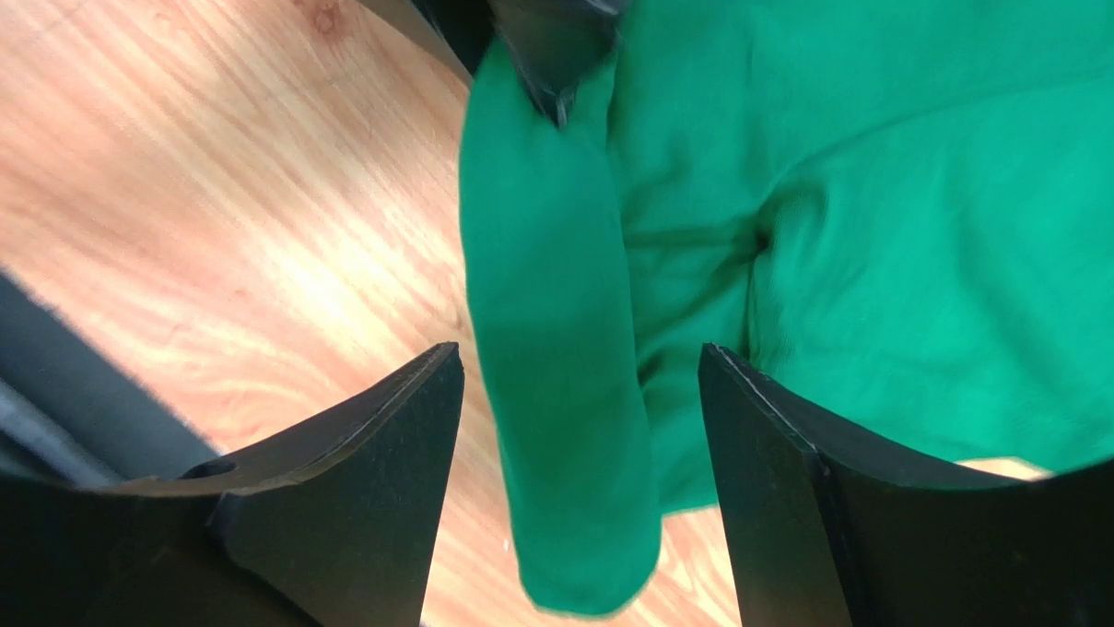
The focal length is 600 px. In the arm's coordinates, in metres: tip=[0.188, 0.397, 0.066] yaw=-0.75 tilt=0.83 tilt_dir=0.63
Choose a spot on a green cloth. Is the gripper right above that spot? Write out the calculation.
Green cloth: at (850, 187)
Going straight down, the gripper lands at: (558, 341)
Offset right in the image ≈ 0.105 m
Offset up in the image ≈ 0.049 m
Image right, in the arm's axes = (cos(yaw), sin(yaw)) = (cos(-0.75), sin(-0.75)) = (0.732, -0.682)
Image up, in the arm's axes = (-sin(yaw), cos(yaw)) = (0.682, 0.732)
Move = offset right · image right + offset up · image up = 0.105 · (0.732, -0.682) + 0.049 · (0.682, 0.732) = (0.110, -0.036) m
New position = tip + move = (0.188, 0.397) + (0.110, -0.036) = (0.298, 0.361) m
Length of the move = √(0.110² + (-0.036)²) = 0.116 m
Lined up (within 0.02 m)? 0.116 ≥ 0.02, so no
